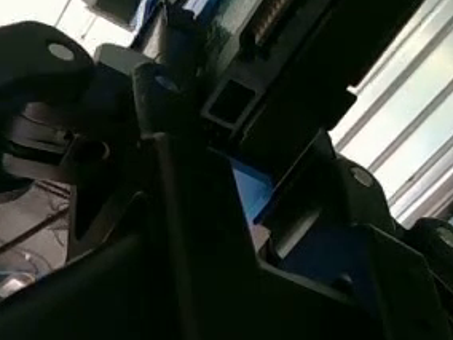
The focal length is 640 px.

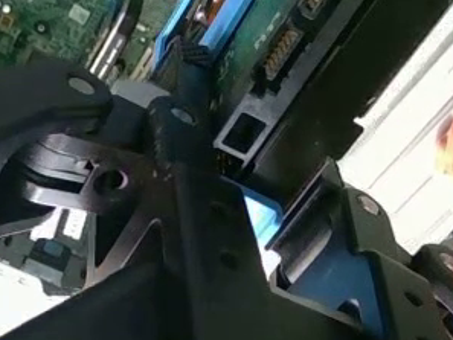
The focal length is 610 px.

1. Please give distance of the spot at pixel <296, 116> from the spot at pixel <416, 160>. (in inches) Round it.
17
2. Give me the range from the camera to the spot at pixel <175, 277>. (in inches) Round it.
3
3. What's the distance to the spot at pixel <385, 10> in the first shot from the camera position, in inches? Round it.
4
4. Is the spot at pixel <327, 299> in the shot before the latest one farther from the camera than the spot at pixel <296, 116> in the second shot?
No
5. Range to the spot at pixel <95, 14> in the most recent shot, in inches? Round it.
17
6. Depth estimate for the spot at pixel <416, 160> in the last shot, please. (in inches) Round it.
21
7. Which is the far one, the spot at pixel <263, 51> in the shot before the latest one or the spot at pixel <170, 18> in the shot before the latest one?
spot at pixel <170, 18> in the shot before the latest one
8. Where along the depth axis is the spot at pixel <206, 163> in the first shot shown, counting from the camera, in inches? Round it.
4
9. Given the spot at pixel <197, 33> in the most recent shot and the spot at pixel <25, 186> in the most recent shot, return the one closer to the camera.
spot at pixel <25, 186> in the most recent shot
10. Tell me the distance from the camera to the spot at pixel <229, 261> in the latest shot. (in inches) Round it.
3
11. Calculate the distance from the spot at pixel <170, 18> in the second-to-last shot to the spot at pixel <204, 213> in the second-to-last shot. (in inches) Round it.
3
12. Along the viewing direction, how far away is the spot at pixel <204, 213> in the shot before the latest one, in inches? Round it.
3
